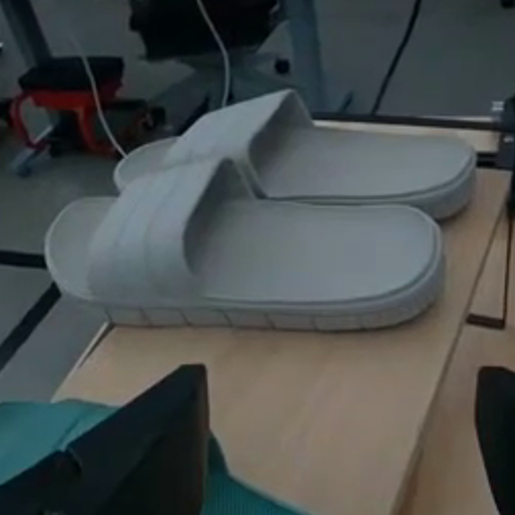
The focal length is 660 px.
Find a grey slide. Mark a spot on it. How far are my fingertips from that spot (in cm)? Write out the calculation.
Where the fingertips would meet: at (344, 401), depth ≈ 11.0 cm
Grey slide: at (312, 165), depth ≈ 45.2 cm
Forward = object depth − fingertip depth = 45.2 − 11.0 = 34.2 cm
Right of the fingertips ≈ 1.0 cm
Down from the fingertips ≈ -10.2 cm
Total distance = √(forward² + right² + down²) = √(34.2² + 1.0² + (-10.2)²) = 35.7 cm
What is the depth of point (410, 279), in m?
0.36
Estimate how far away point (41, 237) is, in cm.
234.2
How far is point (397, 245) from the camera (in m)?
0.38
